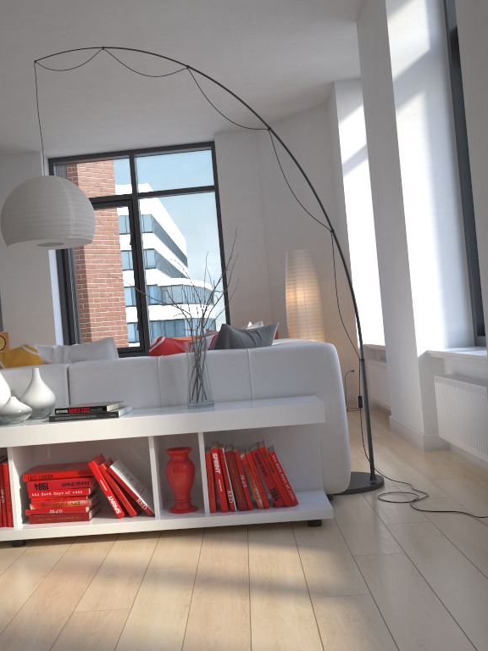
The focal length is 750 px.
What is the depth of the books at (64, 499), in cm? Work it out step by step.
Endpoints: (29, 505), (98, 495)
Actual size ≈ 30.0 cm
Size in the image = √((98 - 29)² + (505 - 495)²) = 70 px
Depth = focal length · actual size / size in the image = 750 · 30.0 / 70 = 321.4 cm
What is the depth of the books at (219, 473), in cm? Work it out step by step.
Endpoints: (213, 442), (224, 512)
Actual size ≈ 29.8 cm
Size in the image = √((224 - 213)² + (512 - 442)²) = 71 px
Depth = focal length · actual size / size in the image = 750 · 29.8 / 71 = 314.8 cm
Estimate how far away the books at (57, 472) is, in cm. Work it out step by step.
Endpoints: (23, 474), (90, 469)
Actual size ≈ 29.2 cm
Size in the image = √((90 - 23)² + (474 - 469)²) = 67 px
Depth = focal length · actual size / size in the image = 750 · 29.2 / 67 = 326.9 cm
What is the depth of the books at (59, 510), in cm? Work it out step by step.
Endpoints: (25, 512), (98, 503)
Actual size ≈ 31.5 cm
Size in the image = √((98 - 25)² + (512 - 503)²) = 74 px
Depth = focal length · actual size / size in the image = 750 · 31.5 / 74 = 319.3 cm
